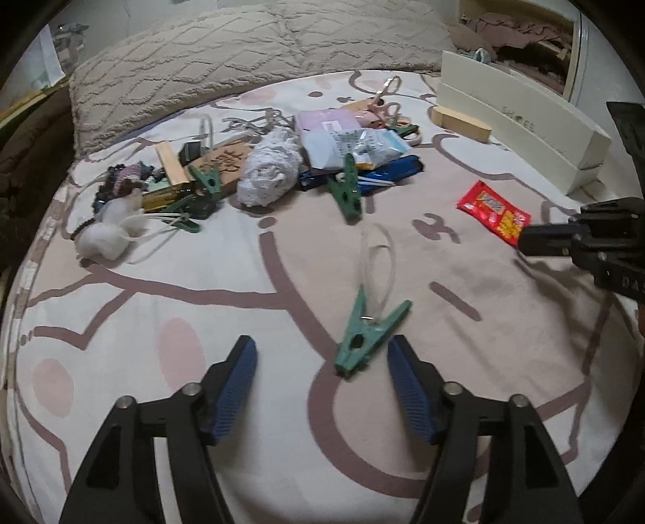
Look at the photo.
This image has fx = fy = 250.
Operator: Pixel x=470, y=243 vs pixel x=319, y=408, which is nearer the lens?
Robot: pixel x=319, y=408
Operator: What's the range from the camera to pixel x=195, y=150?
Robot: about 22.4 centimeters
Operator: Compute the norm of the vector from pixel x=367, y=368 to pixel x=316, y=391.
Robot: about 2.7 centimeters
Operator: 4 centimeters — is pixel x=493, y=455 closer than that to the camera? Write 1 for yes and 0 for no.
Robot: 0
Operator: distance from pixel x=195, y=150 to pixel x=112, y=335?
Robot: about 20.8 centimeters
